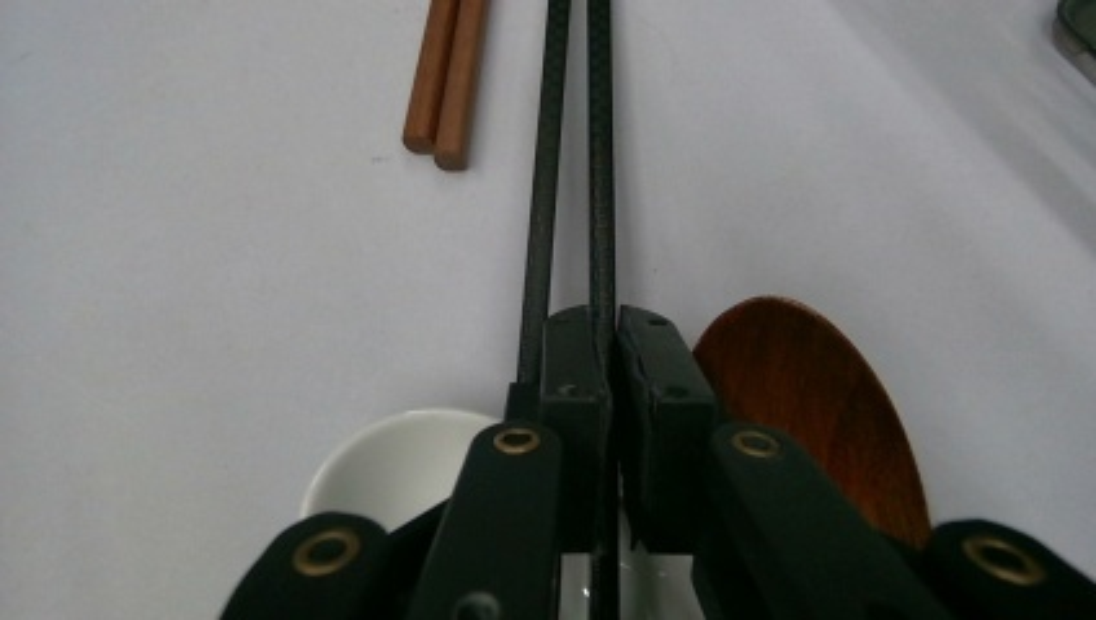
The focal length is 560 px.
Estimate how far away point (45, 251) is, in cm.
13.7
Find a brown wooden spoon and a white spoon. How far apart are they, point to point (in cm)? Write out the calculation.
Brown wooden spoon: at (810, 388), depth ≈ 9.6 cm
White spoon: at (389, 476), depth ≈ 9.8 cm
Gap across the image ≈ 7.4 cm
Depth gap = 9.8 − 9.6 = 0.2 cm
Total distance = √(gap across the image² + depth gap²) = √(7.4² + 0.2²) = 7.4 cm
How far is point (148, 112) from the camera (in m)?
0.15
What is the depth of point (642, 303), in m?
0.12
